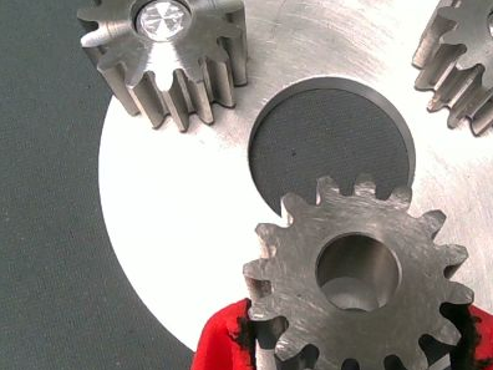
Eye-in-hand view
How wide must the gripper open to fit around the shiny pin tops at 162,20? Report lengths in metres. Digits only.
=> 0.014
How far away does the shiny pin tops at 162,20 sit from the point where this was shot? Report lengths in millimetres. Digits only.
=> 137
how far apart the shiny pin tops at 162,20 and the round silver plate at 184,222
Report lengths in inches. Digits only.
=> 2.3
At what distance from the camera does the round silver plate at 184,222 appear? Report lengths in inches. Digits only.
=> 5.9
